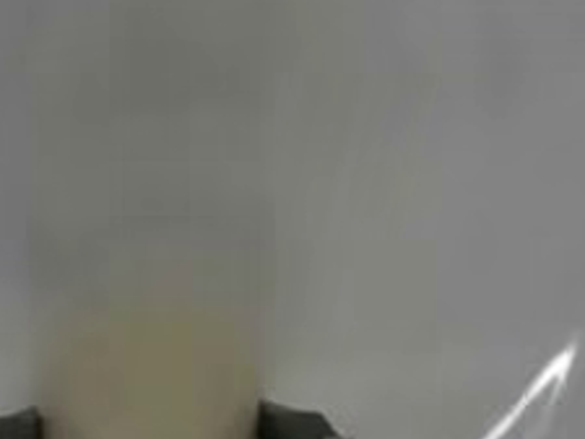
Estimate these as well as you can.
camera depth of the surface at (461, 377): 28.3 centimeters
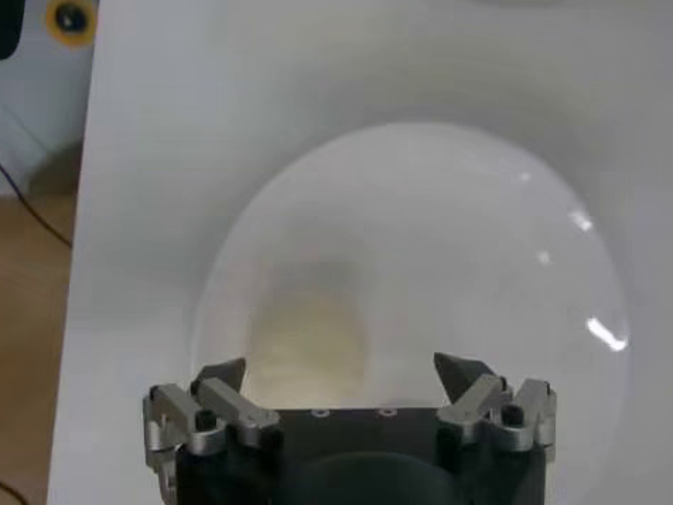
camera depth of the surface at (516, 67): 35.4 centimeters
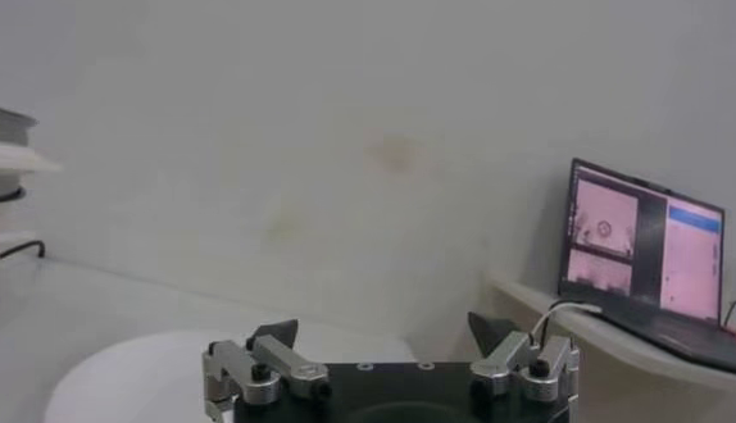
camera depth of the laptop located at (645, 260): 77.4 centimeters
